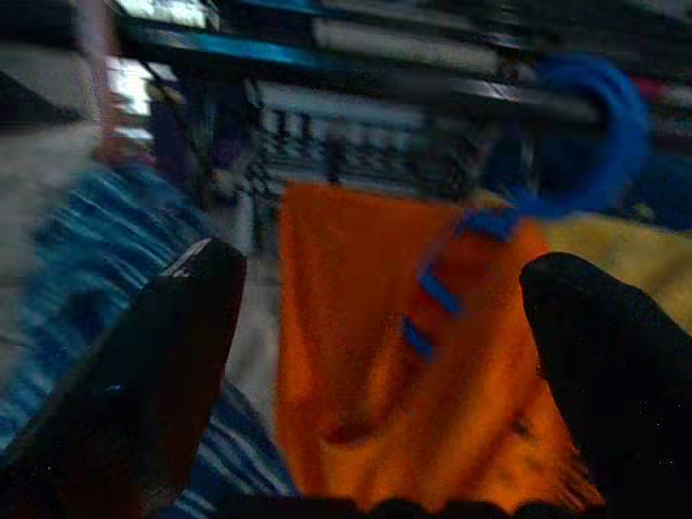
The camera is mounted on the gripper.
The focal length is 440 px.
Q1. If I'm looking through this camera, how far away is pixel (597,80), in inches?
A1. About 6.6 in.

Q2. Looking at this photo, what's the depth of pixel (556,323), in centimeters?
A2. About 8.9 cm.

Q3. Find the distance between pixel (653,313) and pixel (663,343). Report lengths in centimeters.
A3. About 0.8 cm.

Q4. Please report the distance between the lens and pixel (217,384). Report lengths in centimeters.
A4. About 9.3 cm.

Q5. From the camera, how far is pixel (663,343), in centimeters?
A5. About 6.5 cm.

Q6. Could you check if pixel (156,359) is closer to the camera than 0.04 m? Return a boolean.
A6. False

